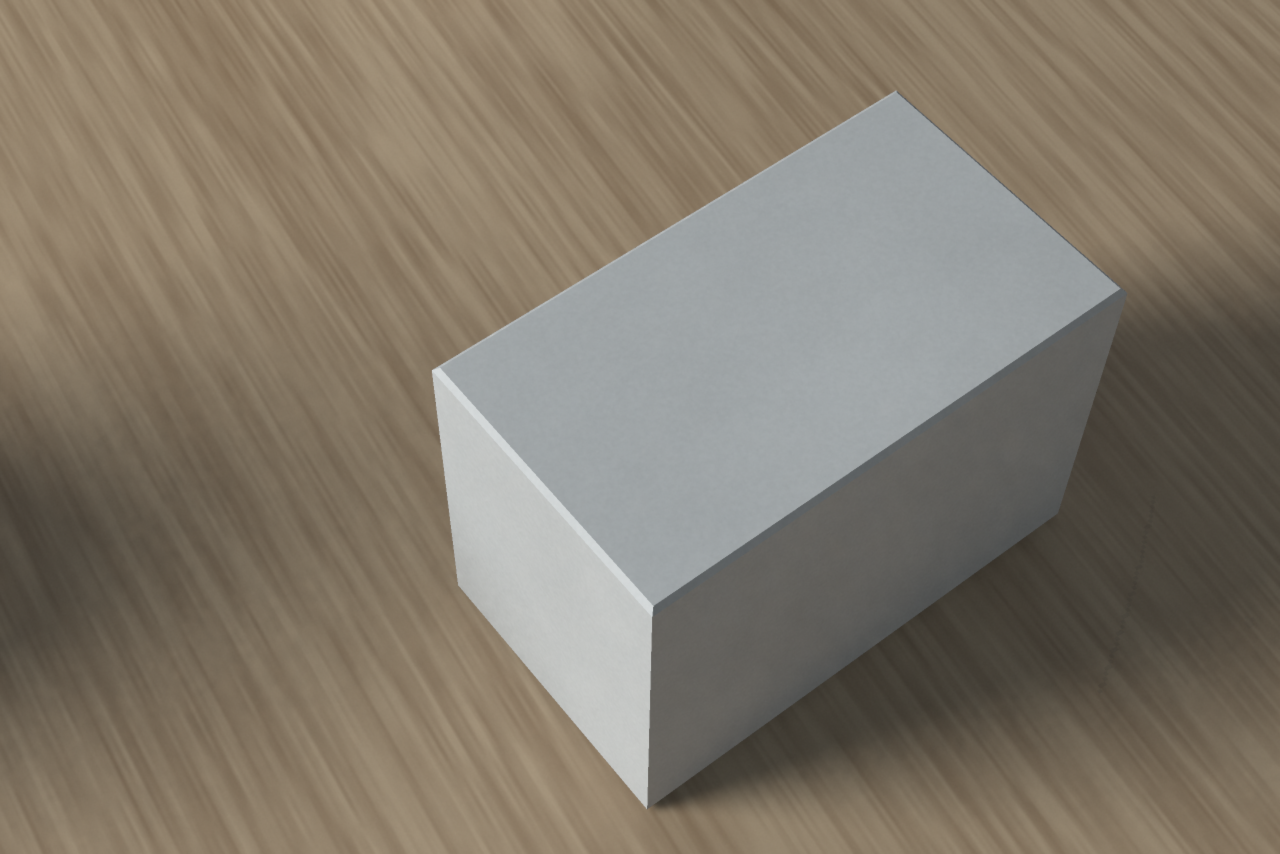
### Who is nearer to the camera, the box at <769, 437> or the point at <450, 546>?
the box at <769, 437>

### Who is nearer to the camera, the point at <245, 731> or the point at <601, 533>?
the point at <601, 533>

### Who is nearer to the camera, the point at <1269, 516> or the point at <1020, 305>?
the point at <1020, 305>

### Who is nearer to the camera, the point at <732, 170> or the point at <590, 508>?
the point at <590, 508>

